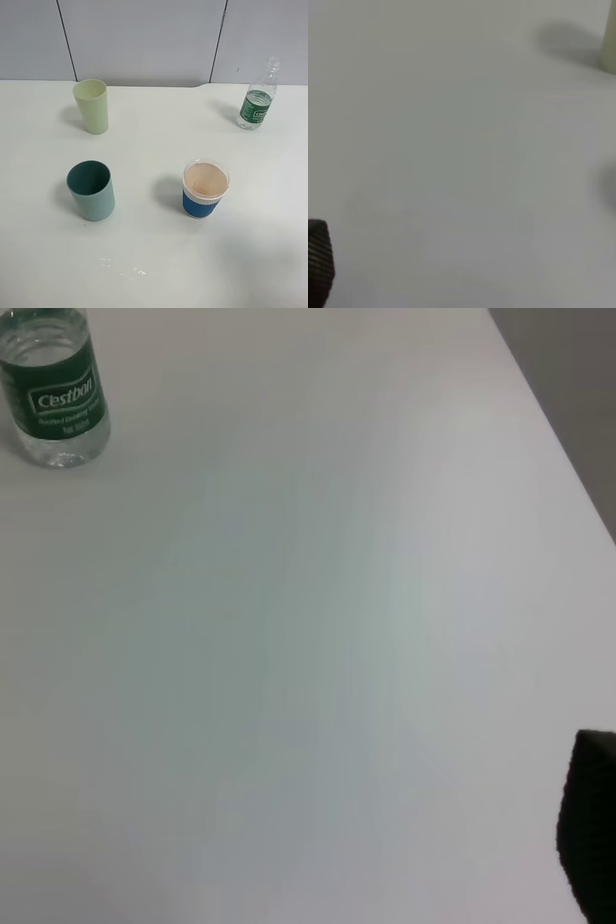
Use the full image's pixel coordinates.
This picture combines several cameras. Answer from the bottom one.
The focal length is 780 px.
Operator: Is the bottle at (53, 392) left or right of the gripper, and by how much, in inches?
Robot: Left 3.9 inches.
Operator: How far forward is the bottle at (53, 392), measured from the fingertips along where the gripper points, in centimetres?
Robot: Around 36.0 centimetres.
